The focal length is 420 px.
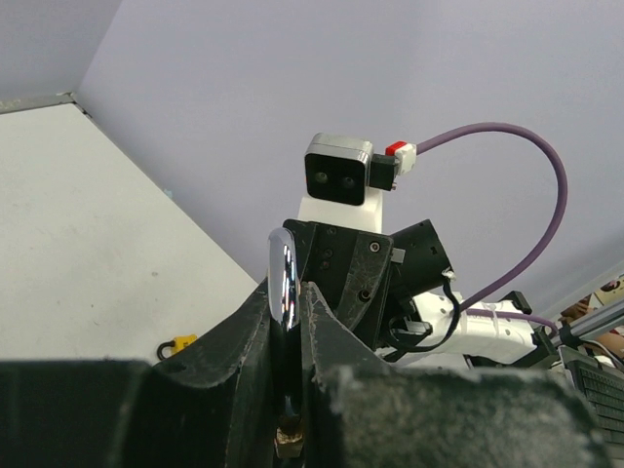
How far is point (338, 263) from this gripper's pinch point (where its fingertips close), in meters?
0.118

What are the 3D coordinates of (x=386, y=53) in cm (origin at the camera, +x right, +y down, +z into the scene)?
(12.8, -31.0, 72.7)

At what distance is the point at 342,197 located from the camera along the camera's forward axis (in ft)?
0.944

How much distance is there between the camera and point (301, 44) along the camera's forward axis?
75.3 cm

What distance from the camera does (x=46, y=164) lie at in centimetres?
71.9

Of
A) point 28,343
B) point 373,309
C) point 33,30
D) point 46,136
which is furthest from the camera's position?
point 46,136

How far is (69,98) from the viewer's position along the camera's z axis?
881mm

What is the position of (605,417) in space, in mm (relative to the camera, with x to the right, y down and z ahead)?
(499, 312, 712)

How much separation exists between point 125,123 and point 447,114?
662 mm

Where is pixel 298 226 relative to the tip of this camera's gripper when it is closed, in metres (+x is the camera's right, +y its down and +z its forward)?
(-0.001, -0.024, 0.126)

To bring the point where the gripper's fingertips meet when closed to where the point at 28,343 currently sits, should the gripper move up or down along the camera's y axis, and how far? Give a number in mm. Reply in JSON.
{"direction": "down", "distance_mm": 121}

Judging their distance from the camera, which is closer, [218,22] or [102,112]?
[218,22]

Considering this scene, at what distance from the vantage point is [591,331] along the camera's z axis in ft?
2.437

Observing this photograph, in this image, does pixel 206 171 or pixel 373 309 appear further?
pixel 206 171

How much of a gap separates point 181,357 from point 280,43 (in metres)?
0.774

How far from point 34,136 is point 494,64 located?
2.637 ft

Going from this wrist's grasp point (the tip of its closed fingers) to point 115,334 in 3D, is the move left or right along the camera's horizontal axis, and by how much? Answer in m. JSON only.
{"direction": "left", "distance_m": 0.283}

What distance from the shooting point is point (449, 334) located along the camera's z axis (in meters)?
0.426

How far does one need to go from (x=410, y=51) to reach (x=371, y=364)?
74.2cm

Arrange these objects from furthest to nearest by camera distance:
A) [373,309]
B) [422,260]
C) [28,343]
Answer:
[28,343], [422,260], [373,309]

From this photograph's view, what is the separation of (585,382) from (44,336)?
830mm

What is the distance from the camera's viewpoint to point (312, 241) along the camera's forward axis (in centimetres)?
26.9

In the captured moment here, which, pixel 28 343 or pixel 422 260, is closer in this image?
pixel 422 260

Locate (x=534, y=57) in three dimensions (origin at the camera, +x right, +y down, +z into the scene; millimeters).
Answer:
(359, -285, 682)

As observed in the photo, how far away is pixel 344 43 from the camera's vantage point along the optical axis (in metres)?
0.735

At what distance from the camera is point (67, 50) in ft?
2.577

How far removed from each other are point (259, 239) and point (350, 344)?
0.858 meters
